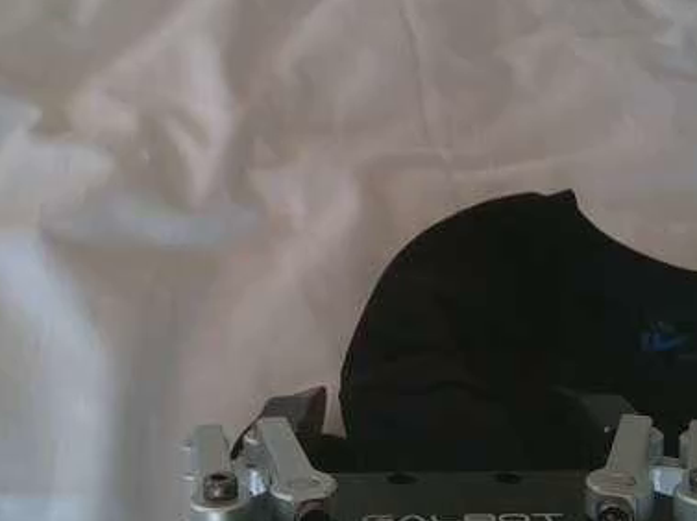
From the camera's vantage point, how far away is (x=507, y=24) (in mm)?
611

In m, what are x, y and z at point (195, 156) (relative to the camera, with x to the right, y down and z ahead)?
(-0.067, -0.046, 0.324)

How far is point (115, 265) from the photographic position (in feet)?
0.86

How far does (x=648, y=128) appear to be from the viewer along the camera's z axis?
54.4cm

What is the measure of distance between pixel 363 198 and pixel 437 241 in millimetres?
78

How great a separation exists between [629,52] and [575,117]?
0.633 ft

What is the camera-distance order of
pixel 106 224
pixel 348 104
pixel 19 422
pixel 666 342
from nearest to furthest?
pixel 19 422
pixel 106 224
pixel 666 342
pixel 348 104

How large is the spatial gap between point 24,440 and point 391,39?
0.36 meters

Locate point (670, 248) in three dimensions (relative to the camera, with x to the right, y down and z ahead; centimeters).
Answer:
(19.5, -0.7, 42.8)

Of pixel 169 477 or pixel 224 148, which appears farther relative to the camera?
pixel 224 148

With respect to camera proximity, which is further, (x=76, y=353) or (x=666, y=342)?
(x=666, y=342)

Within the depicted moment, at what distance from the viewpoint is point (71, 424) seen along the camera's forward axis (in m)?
0.22

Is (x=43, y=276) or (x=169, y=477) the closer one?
(x=169, y=477)

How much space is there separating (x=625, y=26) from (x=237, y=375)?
646 mm

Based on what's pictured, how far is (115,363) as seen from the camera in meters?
0.23

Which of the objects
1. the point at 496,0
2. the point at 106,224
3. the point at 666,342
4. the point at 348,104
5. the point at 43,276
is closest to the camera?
the point at 43,276

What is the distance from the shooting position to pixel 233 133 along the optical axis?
345 millimetres

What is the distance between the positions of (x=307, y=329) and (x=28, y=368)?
0.10 meters

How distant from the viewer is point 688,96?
2.063 ft

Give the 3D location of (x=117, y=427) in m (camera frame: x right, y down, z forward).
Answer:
(-0.068, 0.050, 0.222)

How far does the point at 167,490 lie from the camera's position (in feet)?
0.71

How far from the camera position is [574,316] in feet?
1.10

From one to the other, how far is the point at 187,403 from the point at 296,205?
0.12m
